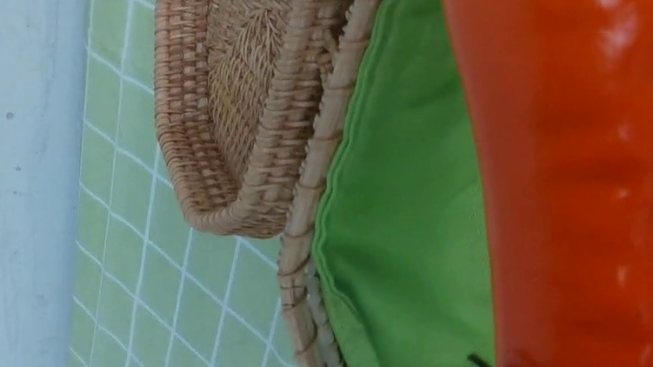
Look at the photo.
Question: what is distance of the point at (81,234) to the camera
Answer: It's about 56.0 cm away.

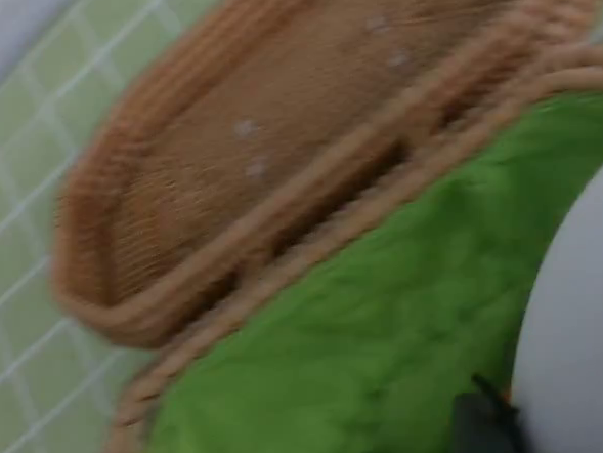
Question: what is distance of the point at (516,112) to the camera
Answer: It's about 26.0 cm away.

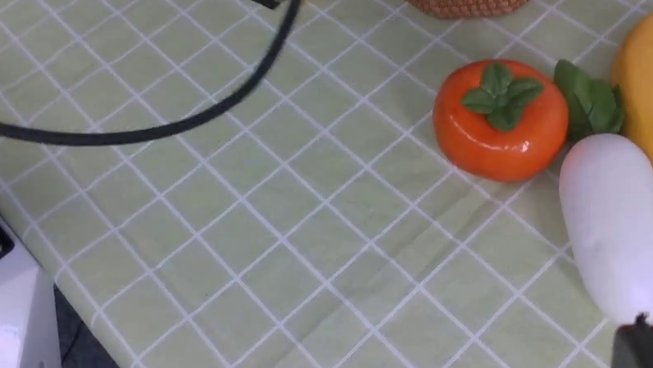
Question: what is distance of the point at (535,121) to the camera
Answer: It's about 46.3 cm away.

